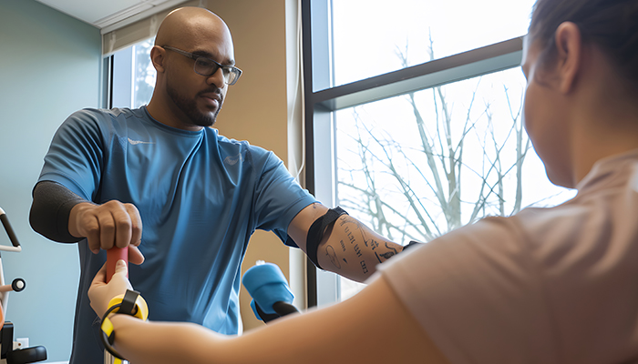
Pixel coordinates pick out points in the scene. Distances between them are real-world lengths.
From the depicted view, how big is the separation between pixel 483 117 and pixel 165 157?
1.43 meters

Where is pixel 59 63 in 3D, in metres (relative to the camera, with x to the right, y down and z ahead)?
(-1.90, -0.87, 3.33)

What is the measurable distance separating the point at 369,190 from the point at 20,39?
8.69ft

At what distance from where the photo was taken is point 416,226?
219cm

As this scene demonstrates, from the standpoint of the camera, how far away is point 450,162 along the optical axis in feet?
6.98

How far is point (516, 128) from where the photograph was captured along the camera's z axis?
6.46 feet

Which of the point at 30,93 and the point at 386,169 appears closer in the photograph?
the point at 386,169

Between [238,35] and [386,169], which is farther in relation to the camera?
[238,35]

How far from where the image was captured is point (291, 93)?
2.48 metres

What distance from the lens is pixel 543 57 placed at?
483 millimetres

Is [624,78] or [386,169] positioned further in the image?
[386,169]

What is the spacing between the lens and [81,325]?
1.11 metres

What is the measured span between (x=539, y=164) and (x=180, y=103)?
1459mm

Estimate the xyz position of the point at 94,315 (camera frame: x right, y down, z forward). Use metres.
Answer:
(-0.55, 0.32, 1.11)

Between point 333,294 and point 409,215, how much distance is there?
64cm

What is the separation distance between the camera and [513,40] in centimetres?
188

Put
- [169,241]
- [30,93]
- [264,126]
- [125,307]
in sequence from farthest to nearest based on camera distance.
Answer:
[30,93] → [264,126] → [169,241] → [125,307]

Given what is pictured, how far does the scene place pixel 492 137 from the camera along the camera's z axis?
203 centimetres

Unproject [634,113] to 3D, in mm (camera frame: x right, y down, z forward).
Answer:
(302, -66, 436)

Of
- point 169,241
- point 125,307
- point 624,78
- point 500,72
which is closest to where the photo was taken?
point 624,78

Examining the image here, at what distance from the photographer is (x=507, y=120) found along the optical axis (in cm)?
200

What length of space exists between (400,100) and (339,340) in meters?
2.09

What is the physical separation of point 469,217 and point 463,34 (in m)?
0.86
